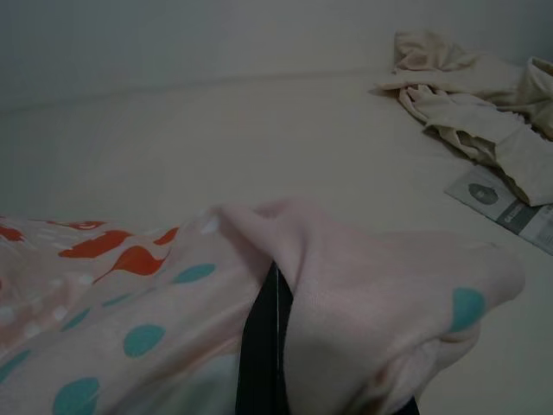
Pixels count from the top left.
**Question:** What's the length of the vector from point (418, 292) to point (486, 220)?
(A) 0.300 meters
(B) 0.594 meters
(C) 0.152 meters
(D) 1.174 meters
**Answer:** (B)

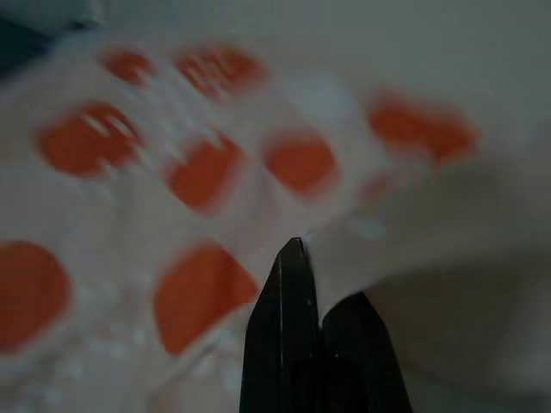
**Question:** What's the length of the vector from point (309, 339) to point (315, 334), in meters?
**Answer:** 0.002 meters

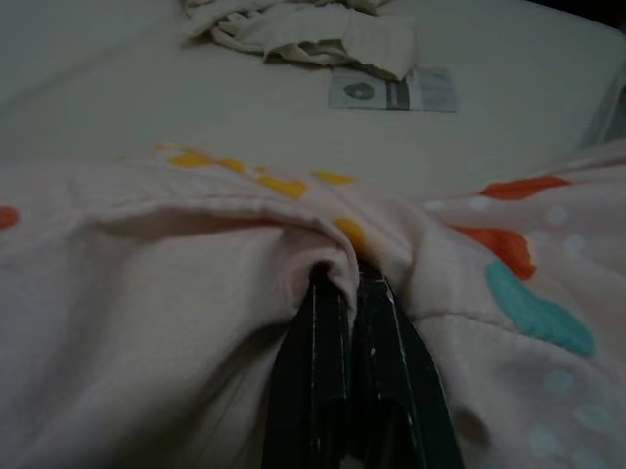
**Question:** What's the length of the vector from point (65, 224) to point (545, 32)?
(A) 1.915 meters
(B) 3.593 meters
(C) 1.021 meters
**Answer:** (C)

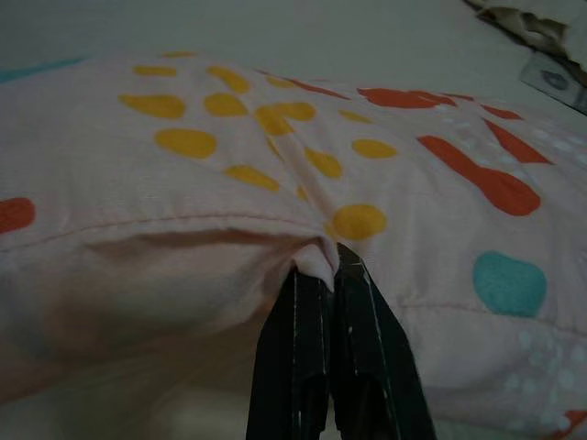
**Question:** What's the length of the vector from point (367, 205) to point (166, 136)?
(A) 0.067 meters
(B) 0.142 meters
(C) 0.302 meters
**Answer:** (A)

